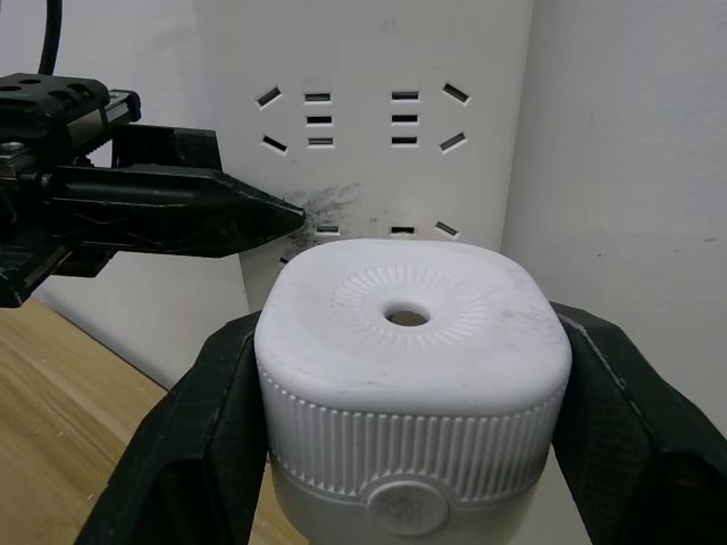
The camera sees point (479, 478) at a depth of seven centimetres.
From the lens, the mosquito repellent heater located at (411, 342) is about seven centimetres away.
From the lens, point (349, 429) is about seven centimetres away.
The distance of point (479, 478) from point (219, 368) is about four centimetres.
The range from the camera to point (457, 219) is fourteen centimetres.
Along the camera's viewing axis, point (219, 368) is seven centimetres out.
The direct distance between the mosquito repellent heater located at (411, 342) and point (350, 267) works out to three centimetres.
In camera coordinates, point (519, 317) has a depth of eight centimetres.
